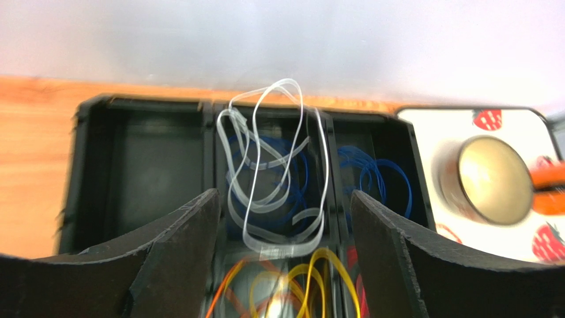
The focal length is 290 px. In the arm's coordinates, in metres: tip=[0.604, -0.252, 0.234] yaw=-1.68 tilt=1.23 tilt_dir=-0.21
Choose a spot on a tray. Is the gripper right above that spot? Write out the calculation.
Tray: at (142, 170)
Spot straight below the gripper: (237, 233)
Offset right in the image ≈ -0.114 m
Offset up in the image ≈ 0.068 m
Image right, in the arm's axes = (cos(yaw), sin(yaw)) = (cos(-1.68), sin(-1.68)) = (-0.109, -0.994)
Image up, in the arm's axes = (-sin(yaw), cos(yaw)) = (0.994, -0.109)
Move = offset right × image right + offset up × image up = -0.114 × (-0.109, -0.994) + 0.068 × (0.994, -0.109) = (0.080, 0.106) m
New position = tip + move = (0.604, -0.252) + (0.080, 0.106) = (0.684, -0.146) m
Length of the move = √(0.080² + 0.106²) = 0.133 m
Lined up (within 0.02 m)? 0.133 ≥ 0.02, so no
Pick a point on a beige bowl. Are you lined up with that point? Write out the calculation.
Beige bowl: at (485, 180)
Spot straight below the gripper: (237, 233)
Offset right in the image ≈ 0.365 m
Offset up in the image ≈ 0.090 m
Image right, in the arm's axes = (cos(yaw), sin(yaw)) = (cos(-1.68), sin(-1.68)) = (-0.109, -0.994)
Image up, in the arm's axes = (-sin(yaw), cos(yaw)) = (0.994, -0.109)
Move = offset right × image right + offset up × image up = 0.365 × (-0.109, -0.994) + 0.090 × (0.994, -0.109) = (0.050, -0.373) m
New position = tip + move = (0.604, -0.252) + (0.050, -0.373) = (0.654, -0.625) m
Length of the move = √(0.050² + (-0.373)²) = 0.376 m
Lined up (within 0.02 m)? 0.376 ≥ 0.02, so no
